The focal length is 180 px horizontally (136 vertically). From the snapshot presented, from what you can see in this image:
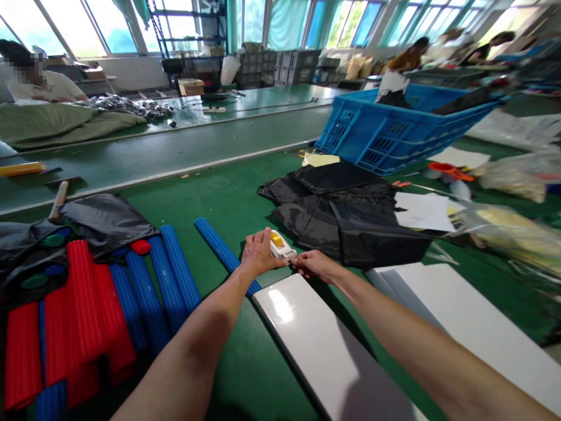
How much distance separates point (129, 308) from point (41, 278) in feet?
0.684

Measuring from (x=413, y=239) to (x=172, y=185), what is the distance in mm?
810

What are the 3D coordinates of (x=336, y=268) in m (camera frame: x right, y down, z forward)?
(0.109, 0.159, 0.420)

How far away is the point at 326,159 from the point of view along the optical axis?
3.161 feet

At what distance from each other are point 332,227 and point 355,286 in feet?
0.730

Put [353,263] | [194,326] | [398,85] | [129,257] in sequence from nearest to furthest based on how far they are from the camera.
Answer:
[194,326] < [129,257] < [353,263] < [398,85]

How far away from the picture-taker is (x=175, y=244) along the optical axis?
0.453m

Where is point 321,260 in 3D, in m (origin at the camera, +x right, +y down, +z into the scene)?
(0.086, 0.149, 0.449)

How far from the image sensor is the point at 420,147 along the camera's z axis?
83.1cm

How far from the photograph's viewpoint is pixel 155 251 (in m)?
0.421

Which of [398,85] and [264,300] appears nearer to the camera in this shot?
[264,300]

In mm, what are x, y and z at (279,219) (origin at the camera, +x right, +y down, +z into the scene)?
(-8, 38, 576)

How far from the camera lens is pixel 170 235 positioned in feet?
1.537

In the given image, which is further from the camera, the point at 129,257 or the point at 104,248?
the point at 129,257

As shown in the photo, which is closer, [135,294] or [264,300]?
[135,294]

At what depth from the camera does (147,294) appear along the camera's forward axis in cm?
35.2

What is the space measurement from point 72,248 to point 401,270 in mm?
750

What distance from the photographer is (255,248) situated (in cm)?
45.0

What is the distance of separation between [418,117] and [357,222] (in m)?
0.522

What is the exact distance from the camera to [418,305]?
17.33 inches

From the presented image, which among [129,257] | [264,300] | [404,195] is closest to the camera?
[129,257]

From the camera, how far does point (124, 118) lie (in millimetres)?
941

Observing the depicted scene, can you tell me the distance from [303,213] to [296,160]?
0.486 meters
